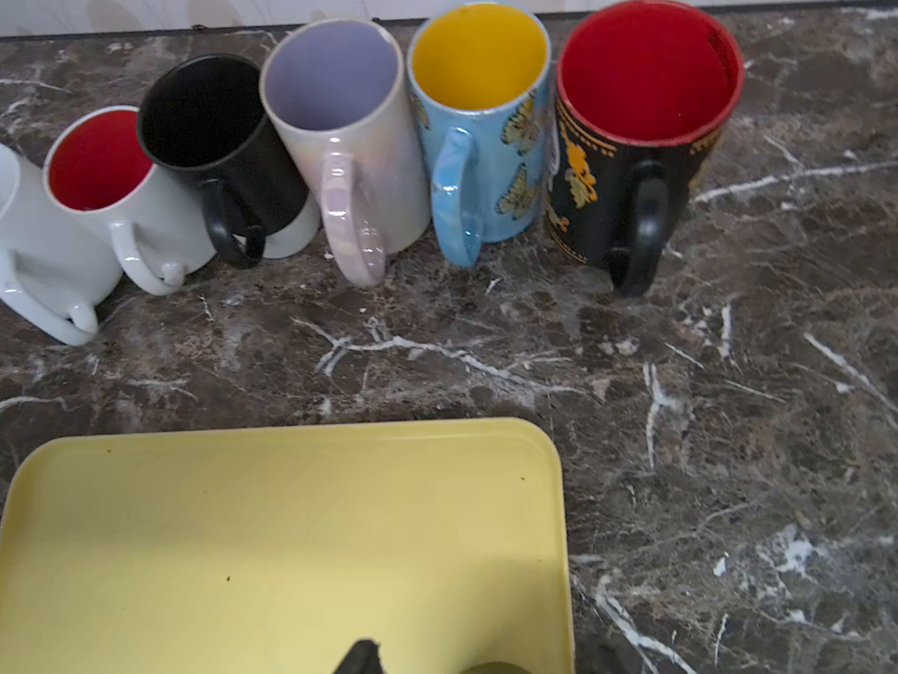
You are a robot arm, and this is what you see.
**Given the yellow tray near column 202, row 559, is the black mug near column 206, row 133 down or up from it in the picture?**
up

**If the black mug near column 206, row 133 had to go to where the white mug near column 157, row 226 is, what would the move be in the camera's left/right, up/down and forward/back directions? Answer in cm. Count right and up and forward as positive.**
[-3.2, -6.4, -0.4]

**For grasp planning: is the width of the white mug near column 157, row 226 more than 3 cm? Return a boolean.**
True

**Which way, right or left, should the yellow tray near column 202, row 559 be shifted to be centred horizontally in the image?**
right

